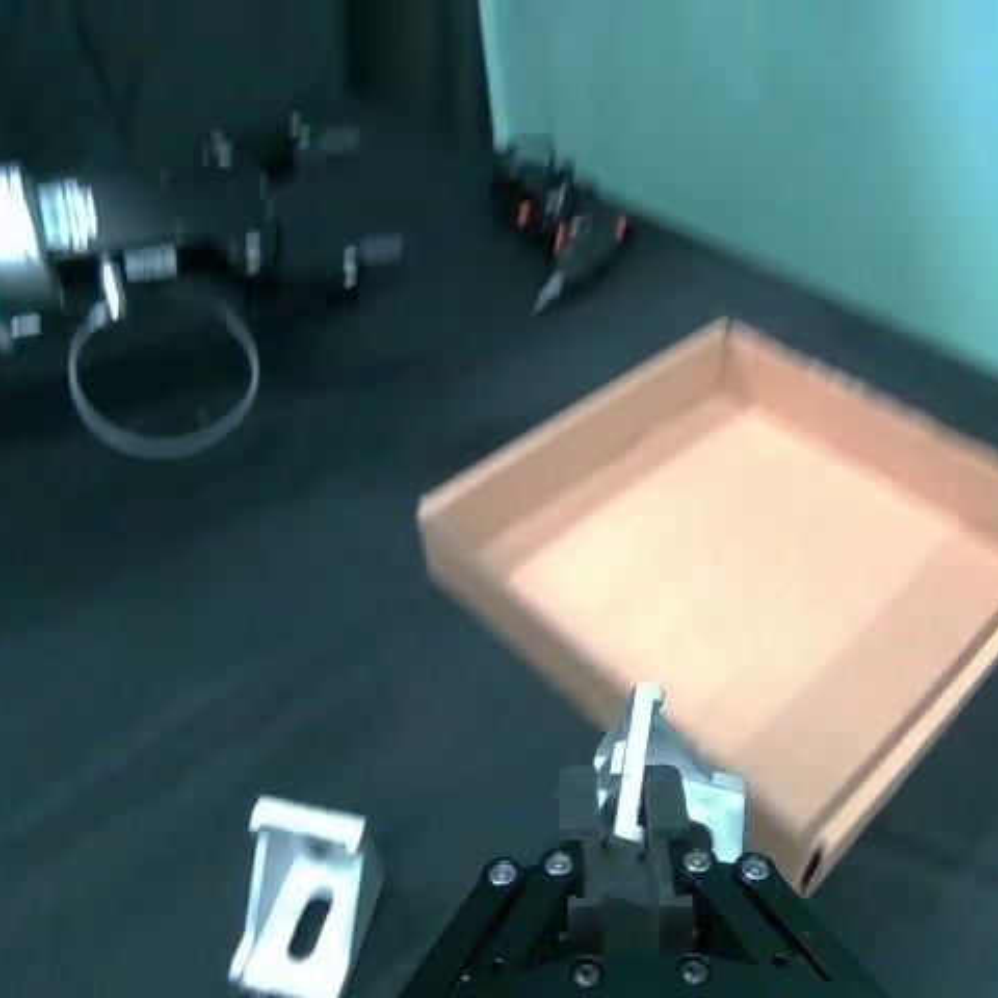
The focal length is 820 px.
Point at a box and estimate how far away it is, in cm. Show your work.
Pixel: (741, 531)
Endpoints: (585, 402), (960, 706)
Size in the image = √((960 - 585)² + (706 - 402)²) = 483 px
Real size ≈ 20.3 cm
Depth = focal length × real size / size in the image = 820 × 20.3 / 483 = 34.5 cm
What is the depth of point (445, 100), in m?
1.020
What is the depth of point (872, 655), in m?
0.332
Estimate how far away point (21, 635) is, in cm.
34.2
